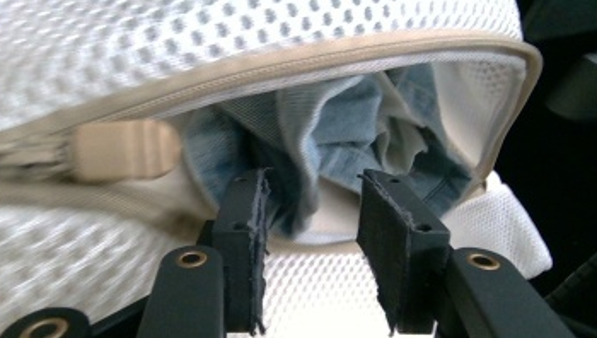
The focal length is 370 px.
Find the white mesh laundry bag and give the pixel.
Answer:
(132,50)

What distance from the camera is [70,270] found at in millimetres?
91

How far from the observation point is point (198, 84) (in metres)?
0.101

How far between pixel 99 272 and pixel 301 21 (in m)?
0.086

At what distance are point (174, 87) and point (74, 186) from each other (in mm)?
39

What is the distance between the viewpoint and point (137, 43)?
10.0 centimetres

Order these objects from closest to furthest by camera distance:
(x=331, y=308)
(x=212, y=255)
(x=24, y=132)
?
(x=212, y=255), (x=24, y=132), (x=331, y=308)

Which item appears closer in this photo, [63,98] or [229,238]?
[229,238]

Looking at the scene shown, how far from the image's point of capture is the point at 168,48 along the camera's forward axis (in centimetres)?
10.1

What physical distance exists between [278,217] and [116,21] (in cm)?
7.5

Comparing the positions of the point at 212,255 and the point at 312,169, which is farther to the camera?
the point at 312,169

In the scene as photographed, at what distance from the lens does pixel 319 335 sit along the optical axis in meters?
0.142

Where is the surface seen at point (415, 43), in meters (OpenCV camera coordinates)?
(0.034, -0.037, 0.111)

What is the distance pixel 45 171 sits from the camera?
0.093m

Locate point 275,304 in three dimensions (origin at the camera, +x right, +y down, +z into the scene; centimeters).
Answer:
(-0.8, 4.9, 13.2)

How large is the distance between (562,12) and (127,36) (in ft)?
0.482

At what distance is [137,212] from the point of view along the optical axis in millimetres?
109

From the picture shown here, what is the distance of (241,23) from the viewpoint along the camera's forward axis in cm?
10.3
